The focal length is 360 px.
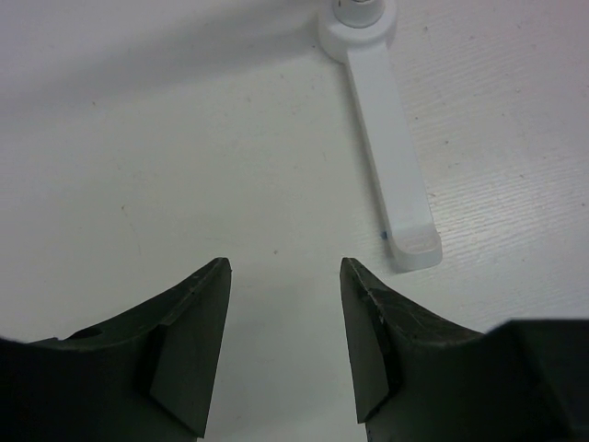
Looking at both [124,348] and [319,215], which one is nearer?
[124,348]

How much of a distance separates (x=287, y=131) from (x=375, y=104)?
0.217 ft

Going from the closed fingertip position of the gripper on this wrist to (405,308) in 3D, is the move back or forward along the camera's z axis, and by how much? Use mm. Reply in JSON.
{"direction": "back", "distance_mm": 60}

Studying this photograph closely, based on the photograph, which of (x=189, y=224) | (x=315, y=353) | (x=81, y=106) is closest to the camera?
(x=315, y=353)

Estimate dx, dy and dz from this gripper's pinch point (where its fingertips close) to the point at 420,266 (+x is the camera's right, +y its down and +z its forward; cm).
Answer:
(8.3, 0.9, 7.5)

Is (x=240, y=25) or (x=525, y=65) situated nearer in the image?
(x=525, y=65)

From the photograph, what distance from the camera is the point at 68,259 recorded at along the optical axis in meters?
0.27

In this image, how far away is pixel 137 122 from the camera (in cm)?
28.2

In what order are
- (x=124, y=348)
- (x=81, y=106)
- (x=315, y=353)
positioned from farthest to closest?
(x=81, y=106), (x=315, y=353), (x=124, y=348)

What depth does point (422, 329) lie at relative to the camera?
0.07 meters

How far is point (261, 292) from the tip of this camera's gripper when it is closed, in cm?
11.2

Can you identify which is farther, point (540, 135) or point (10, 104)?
point (10, 104)

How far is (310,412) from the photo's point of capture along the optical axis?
24.2cm

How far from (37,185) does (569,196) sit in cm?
39.7

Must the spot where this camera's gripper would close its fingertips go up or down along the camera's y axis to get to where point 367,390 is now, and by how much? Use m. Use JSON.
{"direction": "down", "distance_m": 0.025}

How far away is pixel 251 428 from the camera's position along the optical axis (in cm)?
24.4

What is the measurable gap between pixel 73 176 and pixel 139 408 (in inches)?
10.61

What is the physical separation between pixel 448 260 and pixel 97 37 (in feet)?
1.08

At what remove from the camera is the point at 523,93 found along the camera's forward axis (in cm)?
25.6

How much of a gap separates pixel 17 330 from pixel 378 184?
0.950 feet

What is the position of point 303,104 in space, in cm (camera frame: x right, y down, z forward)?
(0.5, -9.1, 27.1)

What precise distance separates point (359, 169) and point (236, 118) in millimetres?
102

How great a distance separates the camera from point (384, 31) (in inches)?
9.69

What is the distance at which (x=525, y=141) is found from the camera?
0.25m

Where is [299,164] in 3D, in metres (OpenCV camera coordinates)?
(0.002, -0.045, 0.265)

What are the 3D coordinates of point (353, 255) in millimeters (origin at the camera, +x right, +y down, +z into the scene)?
(40, 21, 253)

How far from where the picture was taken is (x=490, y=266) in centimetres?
24.3
